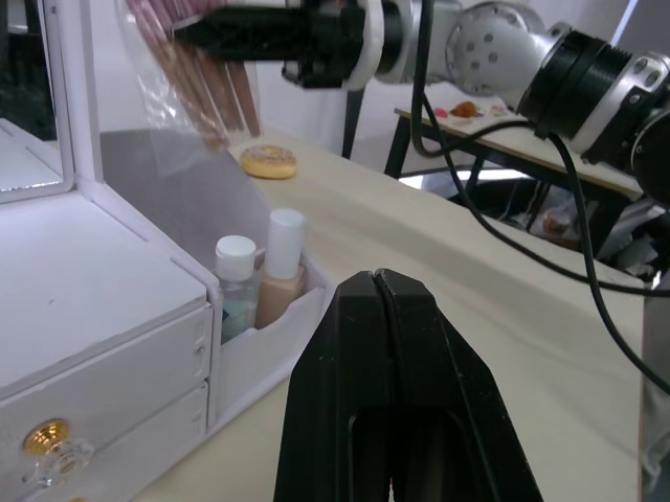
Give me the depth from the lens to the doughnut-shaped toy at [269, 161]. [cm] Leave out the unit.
61.7

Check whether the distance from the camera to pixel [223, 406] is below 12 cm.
No.

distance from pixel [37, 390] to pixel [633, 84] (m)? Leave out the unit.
0.318

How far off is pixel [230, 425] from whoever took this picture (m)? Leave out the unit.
0.263

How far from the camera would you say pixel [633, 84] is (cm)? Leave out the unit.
23.3

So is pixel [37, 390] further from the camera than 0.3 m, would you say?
No.

